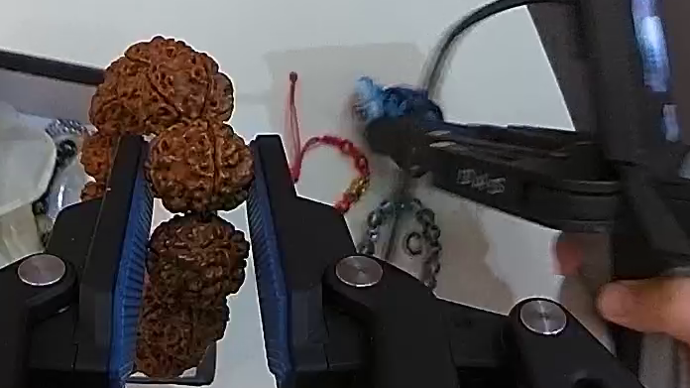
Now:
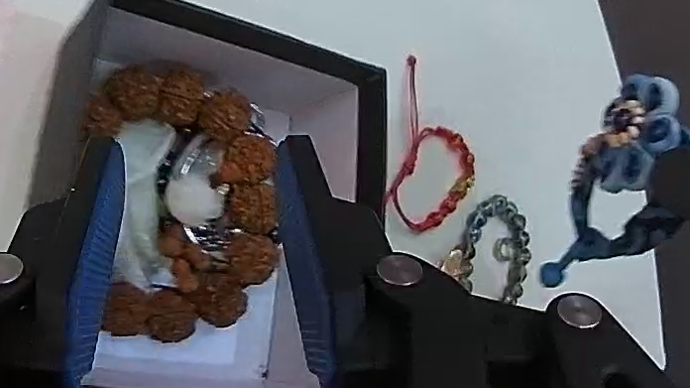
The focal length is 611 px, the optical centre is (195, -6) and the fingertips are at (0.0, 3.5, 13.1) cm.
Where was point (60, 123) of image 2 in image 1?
out of view
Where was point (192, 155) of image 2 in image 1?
[65, 179]
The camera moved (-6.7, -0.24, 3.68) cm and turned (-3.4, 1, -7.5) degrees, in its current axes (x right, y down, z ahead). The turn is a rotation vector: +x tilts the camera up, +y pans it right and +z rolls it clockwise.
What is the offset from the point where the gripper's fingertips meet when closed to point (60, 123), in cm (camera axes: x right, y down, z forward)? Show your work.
In image 1: out of view, so can't triangulate
Depth ≈ 18.1 cm
Right of the camera = (x − centre x) × depth / focal length = (60 − 195) × 18.1 / 611 = -4.0 cm
Down from the camera = (y − centre y) × depth / focal length = (123 − (-6)) × 18.1 / 611 = 3.8 cm
Offset = (right, down, depth) − fingertips = (-4.0, 3.8, 18.1) − (0.0, 3.5, 13.1) = (-4.0, 0.3, 5.0) cm
Between the fingers? no
